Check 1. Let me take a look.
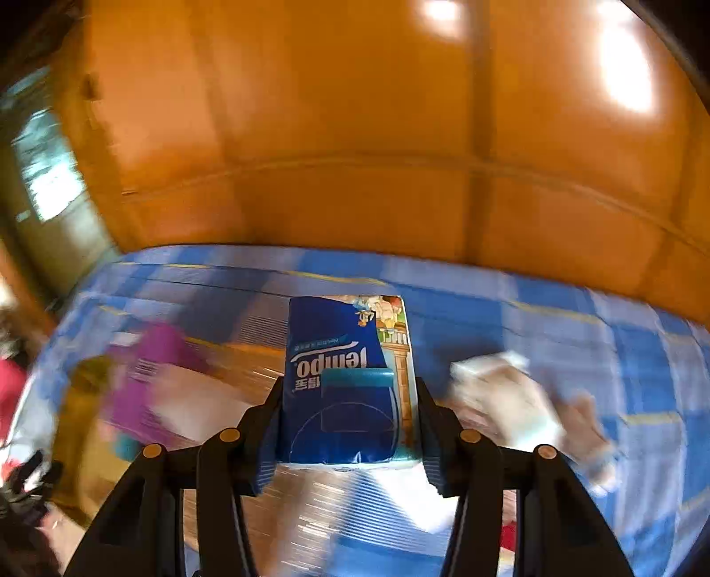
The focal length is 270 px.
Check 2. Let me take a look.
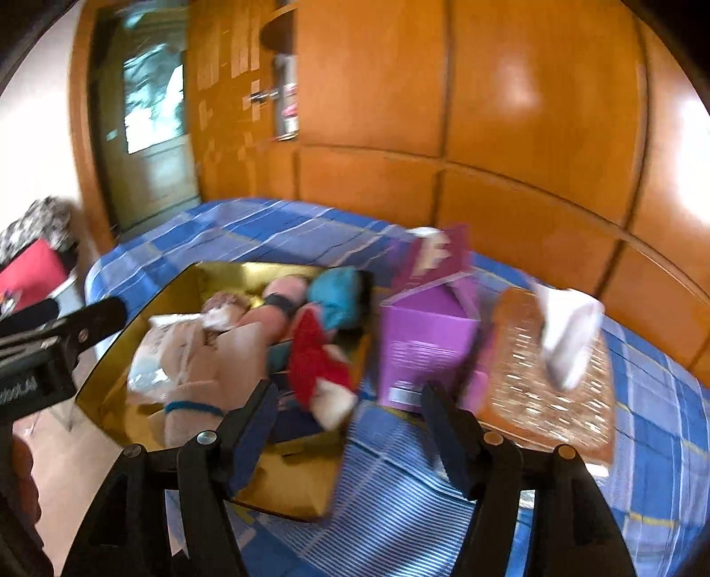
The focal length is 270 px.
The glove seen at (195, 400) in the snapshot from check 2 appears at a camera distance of 0.169 m.
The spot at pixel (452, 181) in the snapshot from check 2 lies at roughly 0.453 m from the camera.
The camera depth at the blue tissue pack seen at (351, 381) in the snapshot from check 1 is 0.098 m.
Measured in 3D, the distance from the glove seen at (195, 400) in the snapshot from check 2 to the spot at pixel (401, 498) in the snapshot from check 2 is 0.171 m.
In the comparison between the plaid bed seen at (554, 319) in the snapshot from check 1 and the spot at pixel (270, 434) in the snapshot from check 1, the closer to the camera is the spot at pixel (270, 434) in the snapshot from check 1.
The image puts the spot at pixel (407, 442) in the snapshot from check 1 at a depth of 0.087 m.
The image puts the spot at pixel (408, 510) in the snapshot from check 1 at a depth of 0.183 m.
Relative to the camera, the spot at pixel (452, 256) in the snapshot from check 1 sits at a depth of 0.411 m.
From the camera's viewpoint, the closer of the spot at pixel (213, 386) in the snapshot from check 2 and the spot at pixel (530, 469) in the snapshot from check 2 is the spot at pixel (530, 469) in the snapshot from check 2.
